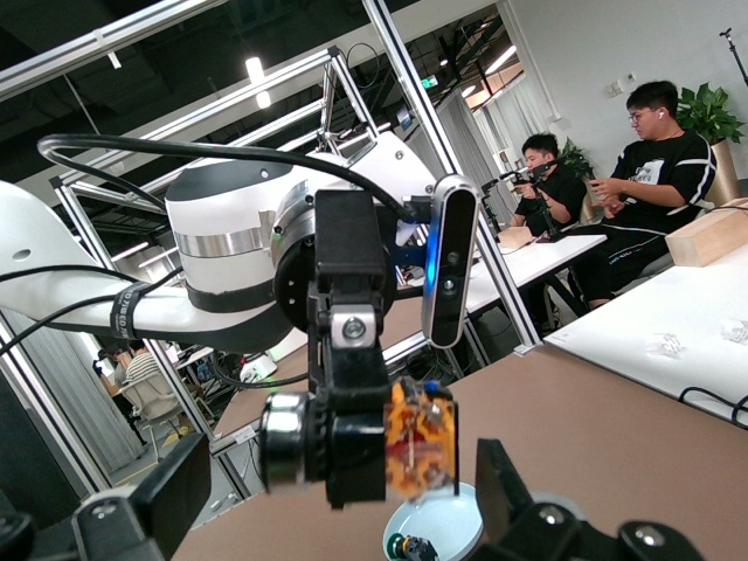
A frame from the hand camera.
<question>What length does the switch at (418, 450) have? Roughly is fine.</question>
<answer>About 0.05 m</answer>
<question>How much distance separates the camera from the switch at (418, 450)? Roughly is fine.</question>
<answer>About 0.19 m</answer>
<question>Am I right that the switch at (418, 450) is wider than 0.04 m?</question>
<answer>Nope</answer>
